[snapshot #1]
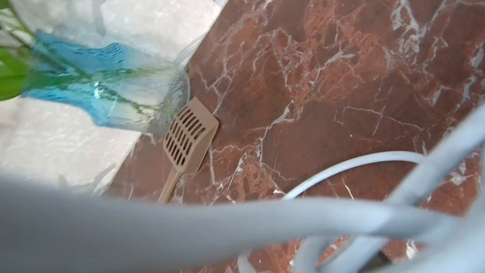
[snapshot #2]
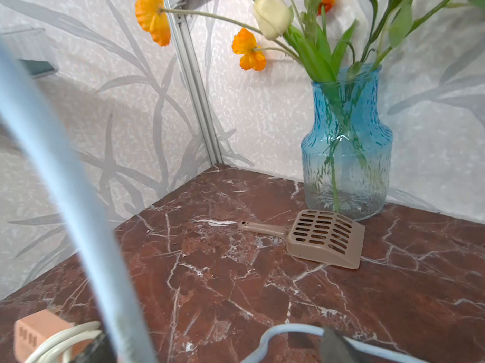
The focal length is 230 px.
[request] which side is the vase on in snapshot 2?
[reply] right
